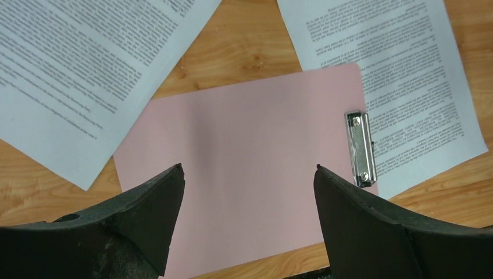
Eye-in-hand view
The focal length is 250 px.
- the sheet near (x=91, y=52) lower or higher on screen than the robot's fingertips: higher
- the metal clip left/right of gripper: right
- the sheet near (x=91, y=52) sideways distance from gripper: left: 6.8 inches
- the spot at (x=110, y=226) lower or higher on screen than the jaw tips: lower
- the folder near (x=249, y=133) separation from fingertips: 6.1 inches
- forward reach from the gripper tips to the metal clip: 4.7 inches
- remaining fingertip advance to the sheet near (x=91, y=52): 6.5 inches
